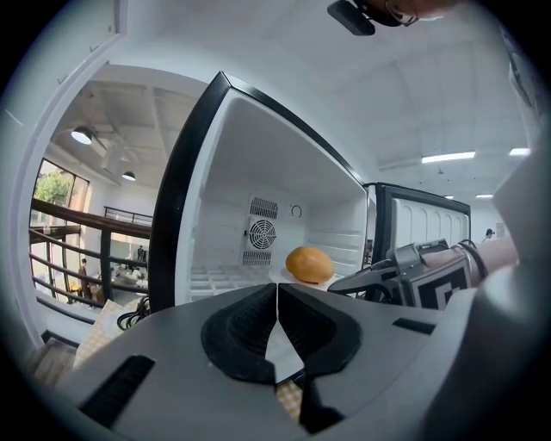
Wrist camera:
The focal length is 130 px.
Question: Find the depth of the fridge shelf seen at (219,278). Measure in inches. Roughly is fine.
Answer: 8

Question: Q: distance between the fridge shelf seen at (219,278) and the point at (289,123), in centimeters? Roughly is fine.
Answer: 27

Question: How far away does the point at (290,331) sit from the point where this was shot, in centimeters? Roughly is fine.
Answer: 9

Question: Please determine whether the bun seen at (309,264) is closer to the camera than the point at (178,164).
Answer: no

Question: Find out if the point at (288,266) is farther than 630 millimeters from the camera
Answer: no

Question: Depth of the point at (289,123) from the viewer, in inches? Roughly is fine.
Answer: 6

